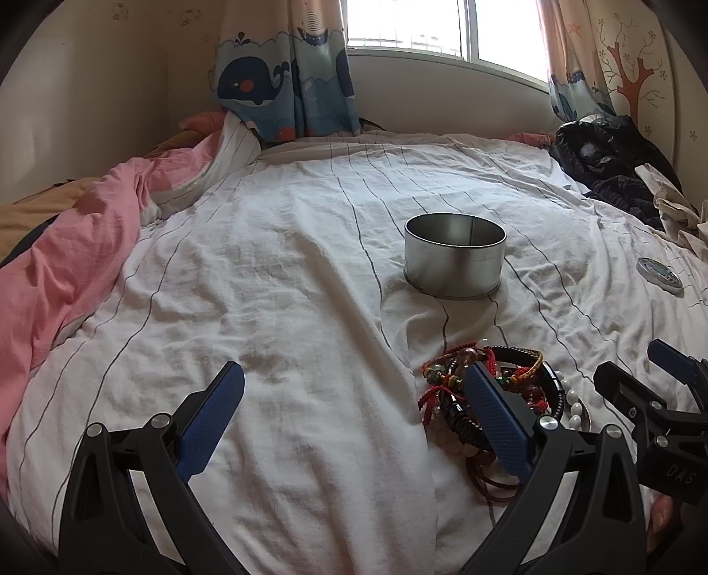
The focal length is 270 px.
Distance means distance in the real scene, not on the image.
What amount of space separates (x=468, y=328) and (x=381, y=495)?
13.9 cm

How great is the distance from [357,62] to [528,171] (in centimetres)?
79.0

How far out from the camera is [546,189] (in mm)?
559

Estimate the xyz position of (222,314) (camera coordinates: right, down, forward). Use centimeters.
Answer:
(-10.6, 2.1, 20.7)

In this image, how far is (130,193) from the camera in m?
0.30

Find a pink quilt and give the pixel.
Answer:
(58, 247)

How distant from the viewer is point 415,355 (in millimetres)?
174

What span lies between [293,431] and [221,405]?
0.160 feet

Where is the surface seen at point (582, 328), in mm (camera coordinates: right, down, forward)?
(204, 35, 177)

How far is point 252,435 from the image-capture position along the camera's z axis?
0.12 m

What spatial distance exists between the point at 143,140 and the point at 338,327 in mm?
1138

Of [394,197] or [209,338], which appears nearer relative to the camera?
[209,338]

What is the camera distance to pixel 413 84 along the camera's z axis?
0.90m

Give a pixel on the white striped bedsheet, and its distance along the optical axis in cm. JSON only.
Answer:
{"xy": [287, 287], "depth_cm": 23.3}

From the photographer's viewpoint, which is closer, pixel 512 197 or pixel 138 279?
pixel 138 279

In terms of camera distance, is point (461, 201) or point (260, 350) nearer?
point (260, 350)

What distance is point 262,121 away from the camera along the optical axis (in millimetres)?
795

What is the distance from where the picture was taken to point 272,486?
93mm

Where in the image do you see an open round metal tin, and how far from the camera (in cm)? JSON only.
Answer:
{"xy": [454, 254], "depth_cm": 20.6}

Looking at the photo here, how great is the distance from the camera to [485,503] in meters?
0.08
